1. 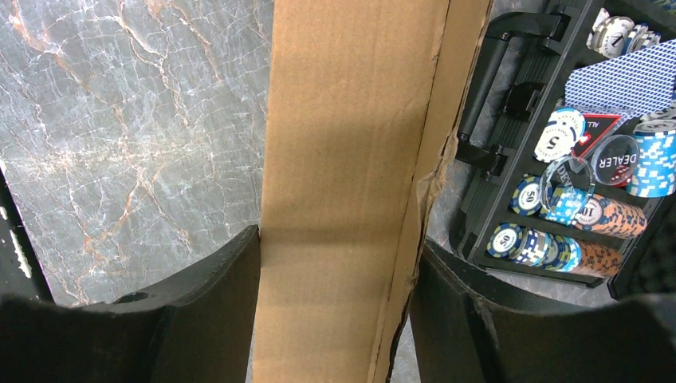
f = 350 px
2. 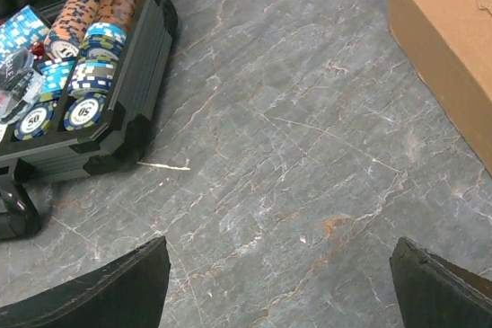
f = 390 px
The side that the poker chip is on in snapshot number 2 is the left.
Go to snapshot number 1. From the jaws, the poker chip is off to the right as seen in the photo.
